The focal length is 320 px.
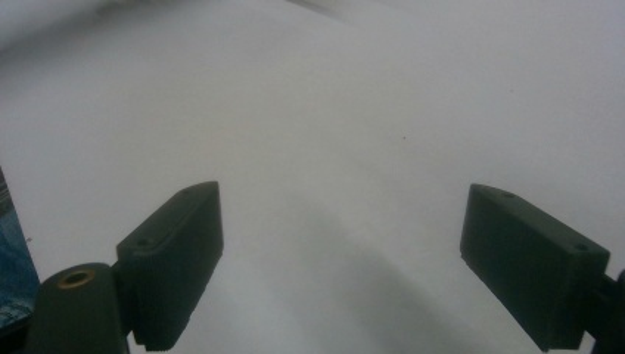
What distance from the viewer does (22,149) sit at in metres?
0.228

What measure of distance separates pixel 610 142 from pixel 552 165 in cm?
3.5

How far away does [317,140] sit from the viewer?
0.635 feet

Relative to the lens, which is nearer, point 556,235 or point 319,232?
point 556,235

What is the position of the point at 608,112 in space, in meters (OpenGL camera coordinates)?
(0.164, 0.035, -0.176)

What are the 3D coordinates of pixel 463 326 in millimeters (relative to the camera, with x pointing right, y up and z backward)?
(61, -60, -128)

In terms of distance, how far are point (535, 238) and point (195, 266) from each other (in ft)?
0.265

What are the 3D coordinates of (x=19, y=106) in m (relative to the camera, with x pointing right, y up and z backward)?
(-0.236, 0.057, -0.257)

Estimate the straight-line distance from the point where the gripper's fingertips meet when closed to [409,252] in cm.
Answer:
5.9

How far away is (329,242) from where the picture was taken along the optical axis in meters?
0.157

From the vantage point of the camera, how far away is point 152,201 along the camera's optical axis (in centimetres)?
18.6

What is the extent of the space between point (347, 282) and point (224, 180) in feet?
0.298

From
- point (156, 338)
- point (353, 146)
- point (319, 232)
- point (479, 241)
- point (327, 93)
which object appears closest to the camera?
point (156, 338)

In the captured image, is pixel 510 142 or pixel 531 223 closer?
pixel 531 223

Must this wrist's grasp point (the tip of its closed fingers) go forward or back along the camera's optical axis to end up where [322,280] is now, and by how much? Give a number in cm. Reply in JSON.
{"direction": "forward", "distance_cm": 3.4}

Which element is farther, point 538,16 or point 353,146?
point 538,16

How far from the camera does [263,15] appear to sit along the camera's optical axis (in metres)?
0.283

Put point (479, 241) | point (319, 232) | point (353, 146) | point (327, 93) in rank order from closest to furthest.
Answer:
point (479, 241) → point (319, 232) → point (353, 146) → point (327, 93)

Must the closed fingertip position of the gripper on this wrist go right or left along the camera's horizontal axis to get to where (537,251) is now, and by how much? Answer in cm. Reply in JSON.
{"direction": "right", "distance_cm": 4.2}

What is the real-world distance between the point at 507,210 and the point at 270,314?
10.5 centimetres

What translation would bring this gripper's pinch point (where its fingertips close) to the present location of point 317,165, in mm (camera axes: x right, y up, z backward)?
(-6, 13, -71)

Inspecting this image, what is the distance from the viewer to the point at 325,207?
0.168 metres

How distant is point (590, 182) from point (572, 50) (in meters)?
0.104

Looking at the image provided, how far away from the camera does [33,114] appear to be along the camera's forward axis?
0.250 m

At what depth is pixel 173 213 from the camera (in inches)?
3.07

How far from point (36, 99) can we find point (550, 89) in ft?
1.232

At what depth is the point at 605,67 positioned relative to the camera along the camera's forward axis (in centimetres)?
19.5
